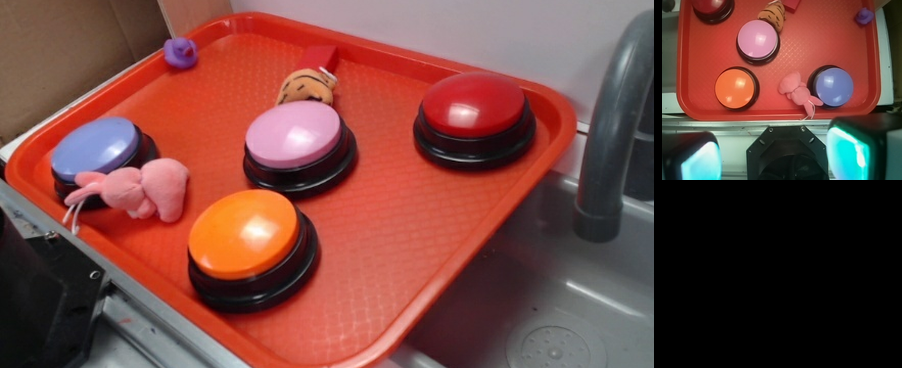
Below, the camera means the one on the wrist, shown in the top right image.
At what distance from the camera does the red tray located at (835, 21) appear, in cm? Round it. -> ~30 centimetres.
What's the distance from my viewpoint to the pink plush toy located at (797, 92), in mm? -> ~268 millimetres.
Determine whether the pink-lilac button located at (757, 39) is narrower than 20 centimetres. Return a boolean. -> True
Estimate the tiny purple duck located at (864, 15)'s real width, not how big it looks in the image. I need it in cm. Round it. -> ~3 centimetres.
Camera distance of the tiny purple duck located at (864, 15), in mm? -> ~278 millimetres.
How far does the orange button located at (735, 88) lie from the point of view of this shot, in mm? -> ~253 millimetres.
